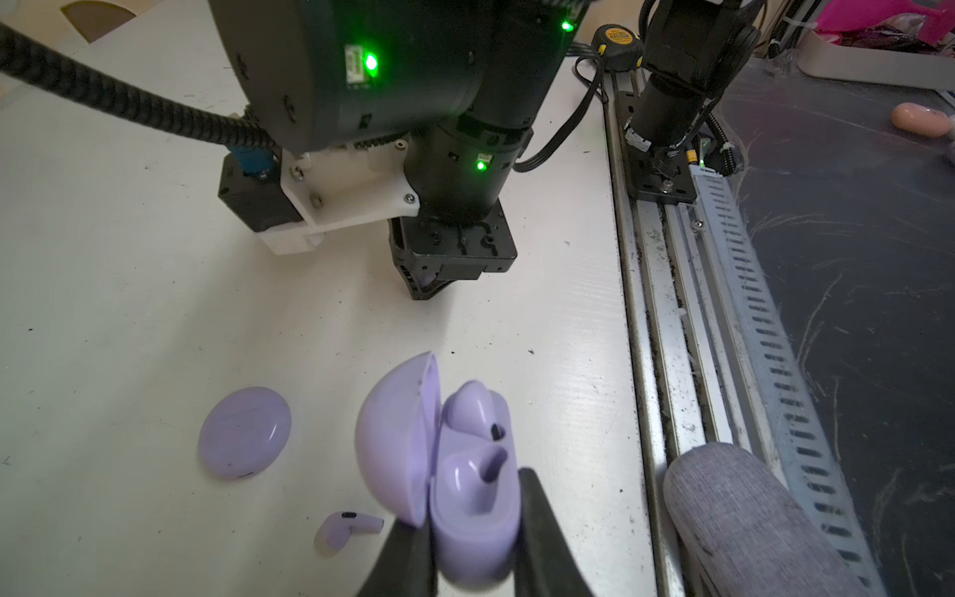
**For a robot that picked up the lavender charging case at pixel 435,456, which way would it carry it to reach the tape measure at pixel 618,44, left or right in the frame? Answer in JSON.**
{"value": "right"}

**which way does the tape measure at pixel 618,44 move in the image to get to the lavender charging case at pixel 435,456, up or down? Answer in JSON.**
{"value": "down"}

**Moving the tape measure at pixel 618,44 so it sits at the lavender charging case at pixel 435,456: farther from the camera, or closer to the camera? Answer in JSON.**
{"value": "closer"}

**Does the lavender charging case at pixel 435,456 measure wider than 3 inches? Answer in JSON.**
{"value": false}

